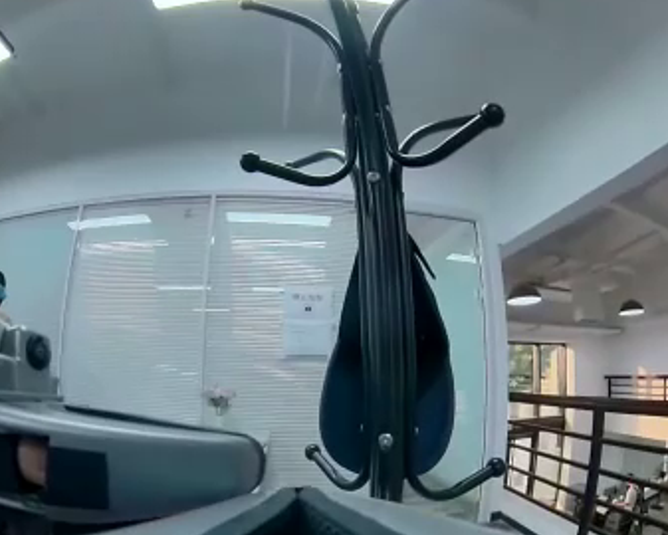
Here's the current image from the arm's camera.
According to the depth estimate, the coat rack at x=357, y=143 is thirty-three centimetres from the camera.
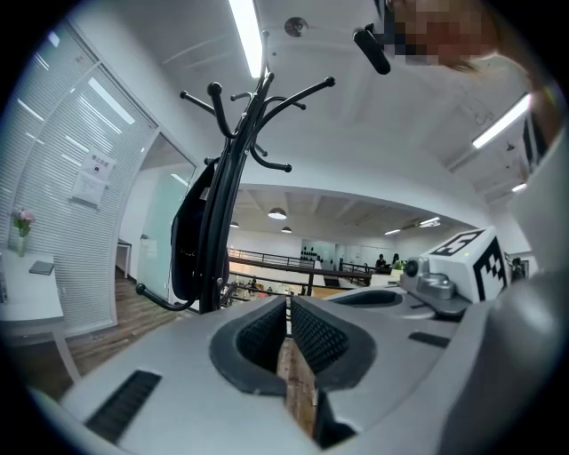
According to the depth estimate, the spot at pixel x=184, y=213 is twenty-two centimetres from the camera.
